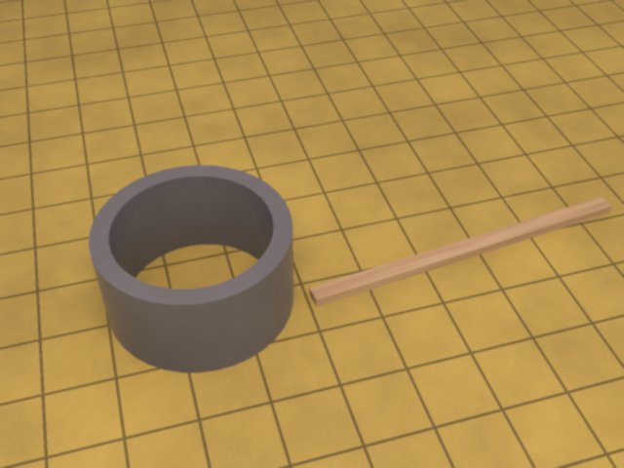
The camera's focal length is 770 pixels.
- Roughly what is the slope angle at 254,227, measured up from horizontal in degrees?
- approx. 90°
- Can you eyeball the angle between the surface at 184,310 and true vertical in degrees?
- approx. 0°
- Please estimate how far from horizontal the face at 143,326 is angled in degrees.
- approx. 90°
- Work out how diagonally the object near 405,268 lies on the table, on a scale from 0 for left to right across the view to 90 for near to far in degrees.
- approx. 23°
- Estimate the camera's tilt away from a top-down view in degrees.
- approx. 46°
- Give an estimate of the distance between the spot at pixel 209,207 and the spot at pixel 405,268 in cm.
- approx. 11 cm
